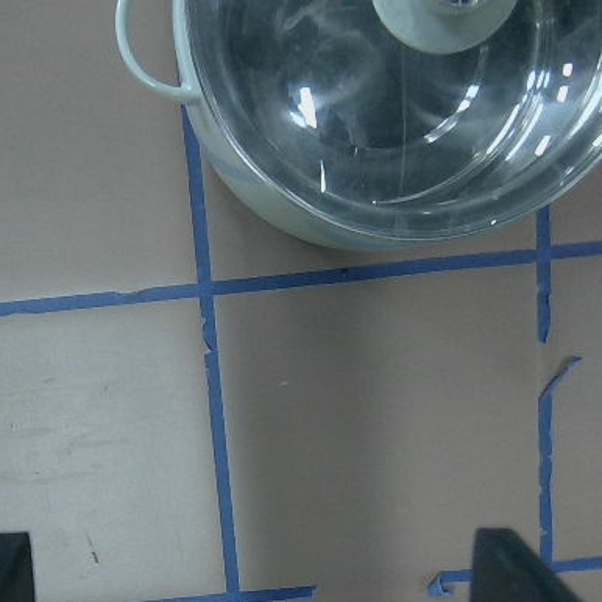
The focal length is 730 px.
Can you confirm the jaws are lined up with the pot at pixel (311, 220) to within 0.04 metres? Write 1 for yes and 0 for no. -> 0
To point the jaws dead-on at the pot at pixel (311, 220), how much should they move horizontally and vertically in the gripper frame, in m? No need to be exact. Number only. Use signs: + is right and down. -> (0.04, -0.07)
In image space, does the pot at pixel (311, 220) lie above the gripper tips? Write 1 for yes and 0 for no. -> 1
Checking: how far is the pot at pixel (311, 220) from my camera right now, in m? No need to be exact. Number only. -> 0.39
